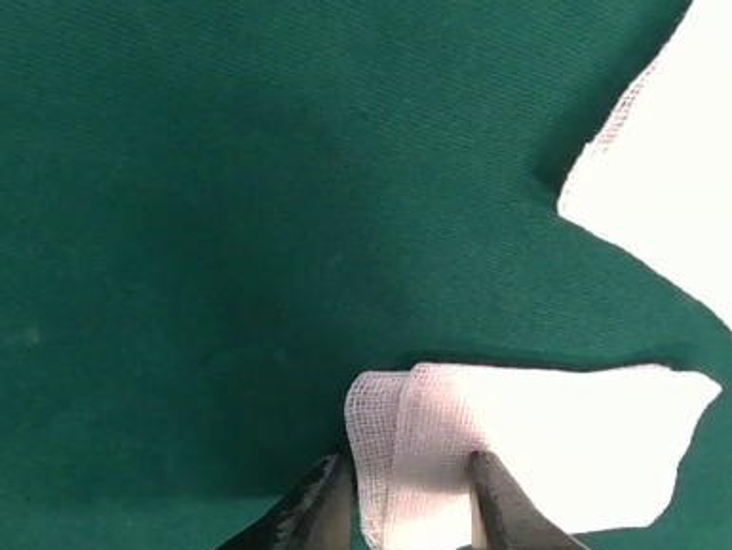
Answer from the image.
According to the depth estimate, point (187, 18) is 0.11 meters from the camera.
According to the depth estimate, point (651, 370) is 0.14 meters from the camera.
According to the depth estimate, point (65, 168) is 0.11 meters from the camera.
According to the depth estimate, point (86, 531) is 0.14 meters from the camera.
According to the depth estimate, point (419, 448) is 0.14 meters from the camera.
